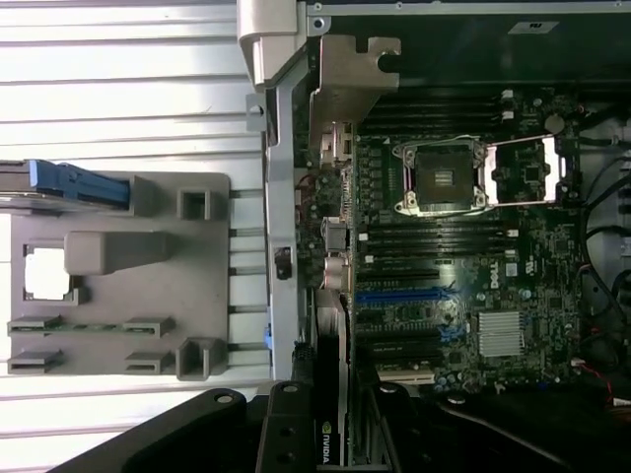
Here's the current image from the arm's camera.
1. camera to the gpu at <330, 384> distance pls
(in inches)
The depth of the gpu at <330, 384> is 5 inches.
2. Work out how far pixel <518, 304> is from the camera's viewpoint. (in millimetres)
Pixel <518, 304> is at a depth of 393 millimetres.
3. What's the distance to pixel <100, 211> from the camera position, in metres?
The camera sees pixel <100, 211> at a depth of 0.36 metres.
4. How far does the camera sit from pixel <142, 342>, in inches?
Pixel <142, 342> sits 15 inches from the camera.
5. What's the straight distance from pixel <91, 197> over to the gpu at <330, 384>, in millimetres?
The segment joining pixel <91, 197> and the gpu at <330, 384> has a length of 260 millimetres.
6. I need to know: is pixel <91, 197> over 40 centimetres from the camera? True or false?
false
